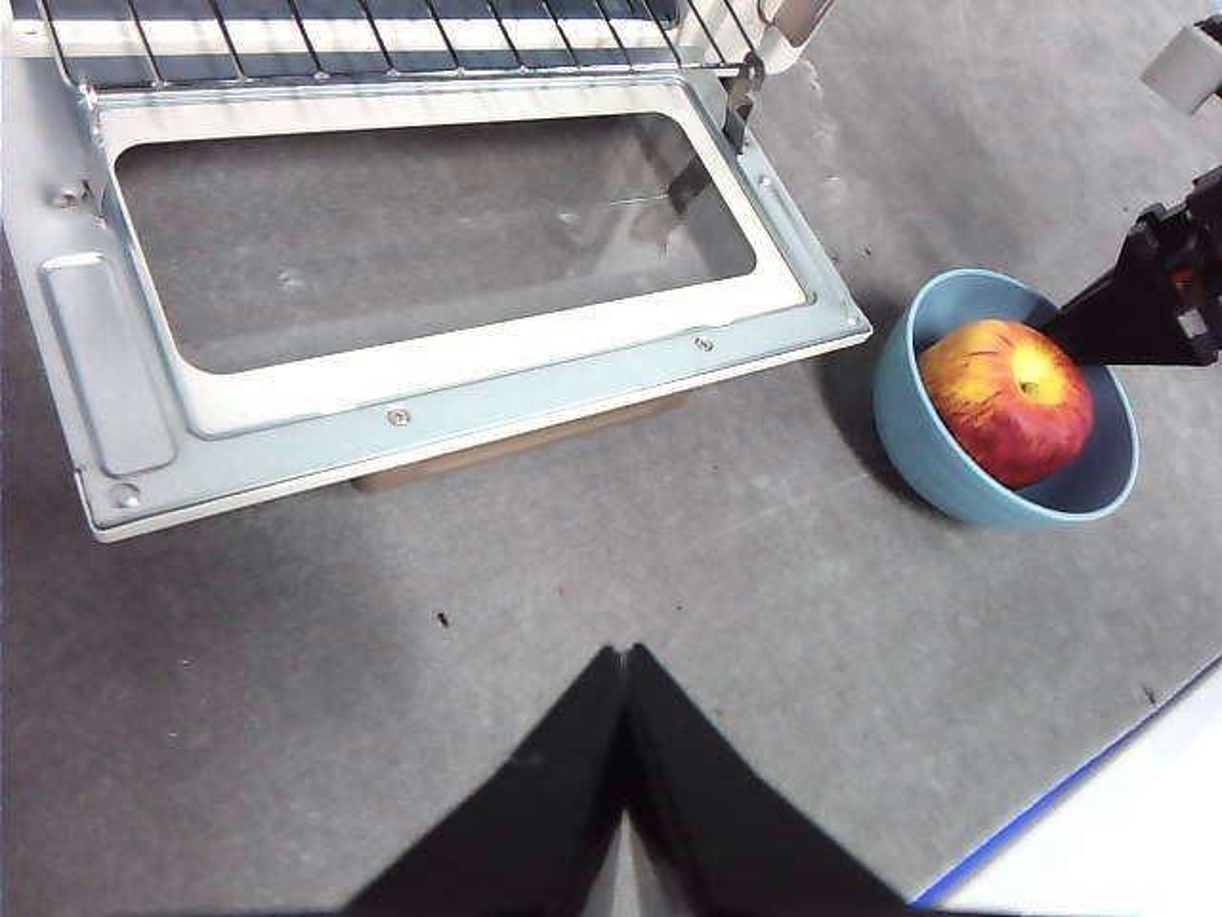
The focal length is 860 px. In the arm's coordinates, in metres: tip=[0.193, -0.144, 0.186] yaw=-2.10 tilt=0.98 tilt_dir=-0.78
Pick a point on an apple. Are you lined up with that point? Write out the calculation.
Apple: at (1007, 392)
Spot straight below the gripper: (431, 853)
Error right in the image ≈ 0.199 m
Error up in the image ≈ 0.171 m
Image right, in the arm's axes = (cos(yaw), sin(yaw)) = (cos(-2.10), sin(-2.10)) = (-0.505, -0.863)
Image up, in the arm's axes = (-sin(yaw), cos(yaw)) = (0.863, -0.505)
Move = error right · image right + error up · image up = 0.199 · (-0.505, -0.863) + 0.171 · (0.863, -0.505) = (0.047, -0.258) m
New position = tip + move = (0.193, -0.144) + (0.047, -0.258) = (0.240, -0.402) m
Length of the move = √(0.047² + (-0.258)²) = 0.262 m
Lined up (within 0.02 m)? 0.262 ≥ 0.02, so no
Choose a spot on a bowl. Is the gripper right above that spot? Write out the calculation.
Bowl: at (1093, 486)
Spot straight below the gripper: (431, 853)
Error right in the image ≈ 0.253 m
Error up in the image ≈ 0.149 m
Image right, in the arm's axes = (cos(yaw), sin(yaw)) = (cos(-2.10), sin(-2.10)) = (-0.505, -0.863)
Image up, in the arm's axes = (-sin(yaw), cos(yaw)) = (0.863, -0.505)
Move = error right · image right + error up · image up = 0.253 · (-0.505, -0.863) + 0.149 · (0.863, -0.505) = (0.001, -0.294) m
New position = tip + move = (0.193, -0.144) + (0.001, -0.294) = (0.194, -0.438) m
Length of the move = √(0.001² + (-0.294)²) = 0.294 m
Lined up (within 0.02 m)? 0.294 ≥ 0.02, so no
